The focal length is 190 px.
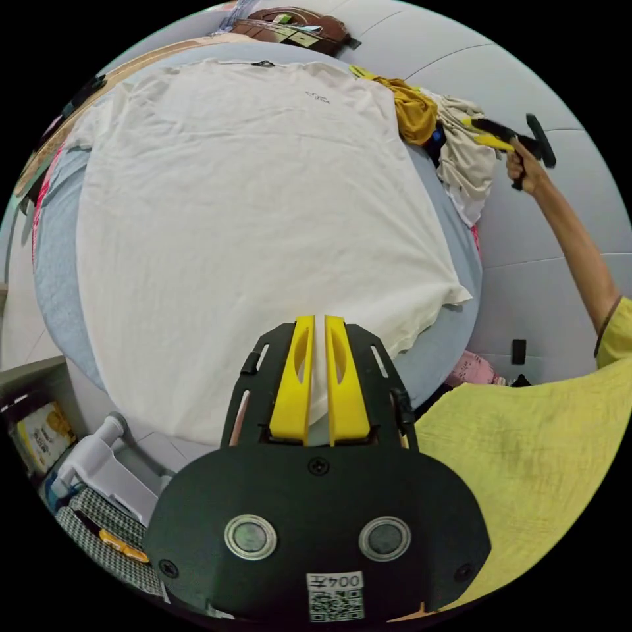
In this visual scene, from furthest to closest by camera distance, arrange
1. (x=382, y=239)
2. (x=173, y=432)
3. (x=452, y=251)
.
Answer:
(x=452, y=251) > (x=382, y=239) > (x=173, y=432)

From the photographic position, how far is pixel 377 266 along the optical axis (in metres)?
0.347

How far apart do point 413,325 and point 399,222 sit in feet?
0.828

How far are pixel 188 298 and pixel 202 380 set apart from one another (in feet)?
0.347

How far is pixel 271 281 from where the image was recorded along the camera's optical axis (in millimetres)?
251

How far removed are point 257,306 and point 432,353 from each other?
45.3cm

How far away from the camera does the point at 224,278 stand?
0.729ft

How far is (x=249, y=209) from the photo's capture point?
23.7 cm

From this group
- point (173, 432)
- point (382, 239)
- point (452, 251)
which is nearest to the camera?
point (173, 432)

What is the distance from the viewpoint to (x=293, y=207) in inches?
10.58

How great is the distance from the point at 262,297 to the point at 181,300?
0.355 feet

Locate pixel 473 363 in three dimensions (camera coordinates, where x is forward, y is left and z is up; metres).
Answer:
(1.267, -1.341, -0.354)

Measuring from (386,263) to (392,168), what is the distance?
13.15 inches

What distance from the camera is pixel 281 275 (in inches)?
10.17

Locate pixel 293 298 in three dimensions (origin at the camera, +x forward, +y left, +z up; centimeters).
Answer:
(26.6, 3.7, 3.5)

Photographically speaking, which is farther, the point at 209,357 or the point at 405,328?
the point at 405,328

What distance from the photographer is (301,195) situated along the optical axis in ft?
0.904

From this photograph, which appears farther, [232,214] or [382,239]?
[382,239]

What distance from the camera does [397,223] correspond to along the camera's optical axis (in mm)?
387

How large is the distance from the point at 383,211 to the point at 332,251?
0.194 meters

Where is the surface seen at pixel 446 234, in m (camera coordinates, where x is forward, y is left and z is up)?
(0.538, -0.461, 0.321)

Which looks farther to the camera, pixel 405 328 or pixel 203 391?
pixel 405 328

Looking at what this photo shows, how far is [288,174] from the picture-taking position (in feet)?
0.867
